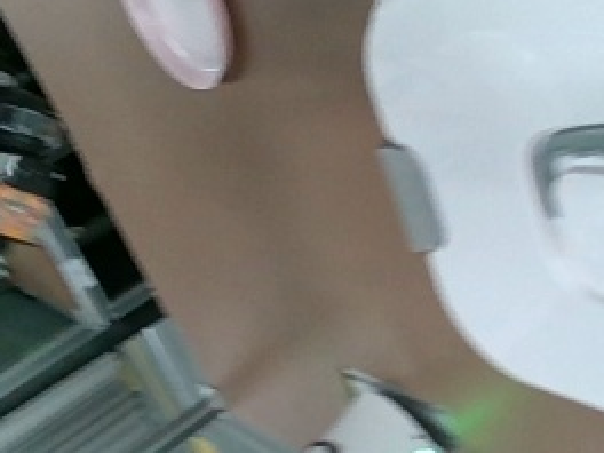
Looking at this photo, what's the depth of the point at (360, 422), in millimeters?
1000
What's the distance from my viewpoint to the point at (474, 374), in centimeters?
84.5
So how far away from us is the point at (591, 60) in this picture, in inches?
13.2
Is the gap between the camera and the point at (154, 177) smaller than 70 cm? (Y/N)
N.
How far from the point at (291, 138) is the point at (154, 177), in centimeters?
40.8
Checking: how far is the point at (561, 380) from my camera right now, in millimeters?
454
